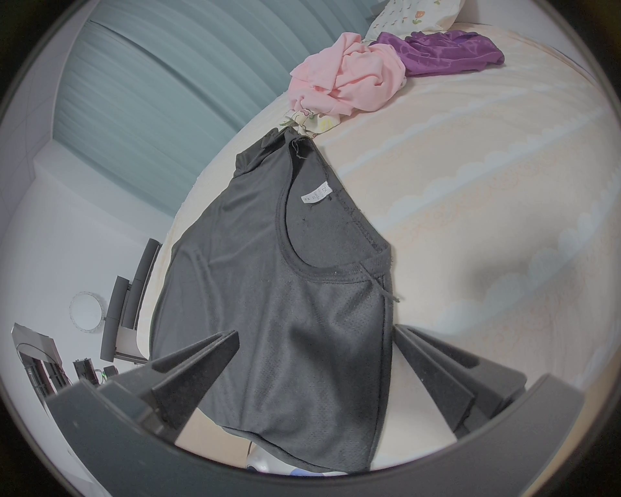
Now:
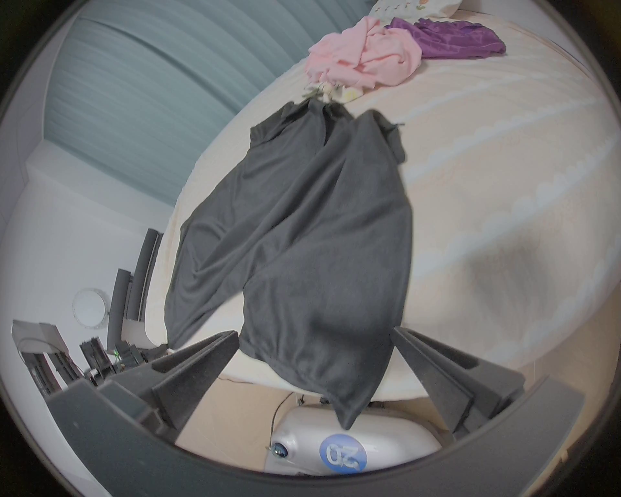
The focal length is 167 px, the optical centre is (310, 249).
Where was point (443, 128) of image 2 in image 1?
[415, 168]
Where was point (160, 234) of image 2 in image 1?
[160, 245]
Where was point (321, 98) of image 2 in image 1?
[296, 128]
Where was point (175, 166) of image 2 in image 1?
[177, 179]
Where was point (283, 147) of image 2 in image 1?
[258, 182]
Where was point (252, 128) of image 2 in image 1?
[238, 155]
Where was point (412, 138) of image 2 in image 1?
[377, 181]
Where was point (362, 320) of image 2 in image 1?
[291, 390]
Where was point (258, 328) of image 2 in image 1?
hidden
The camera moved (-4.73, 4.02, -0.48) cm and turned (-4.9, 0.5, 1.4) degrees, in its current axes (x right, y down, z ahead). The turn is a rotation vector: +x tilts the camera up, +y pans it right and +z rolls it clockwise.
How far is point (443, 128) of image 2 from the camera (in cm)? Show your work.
In image 1: (415, 168)
Lens distortion: too large to triangulate
Estimated depth: about 11.4 cm
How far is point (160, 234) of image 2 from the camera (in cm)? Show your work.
In image 1: (160, 245)
Lens distortion: too large to triangulate
Estimated depth: about 179.3 cm
